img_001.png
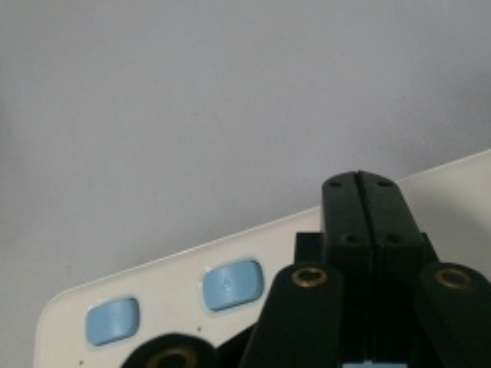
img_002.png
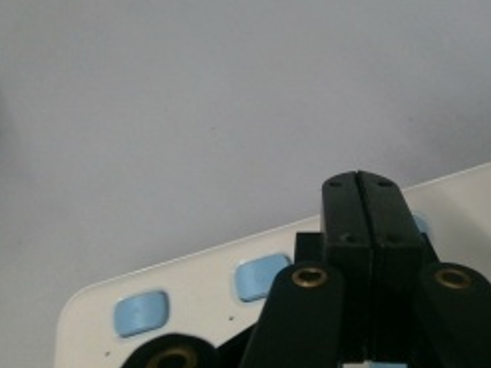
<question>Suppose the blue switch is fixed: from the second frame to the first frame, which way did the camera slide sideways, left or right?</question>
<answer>left</answer>
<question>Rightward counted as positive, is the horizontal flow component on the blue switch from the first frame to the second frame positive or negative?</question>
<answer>negative</answer>
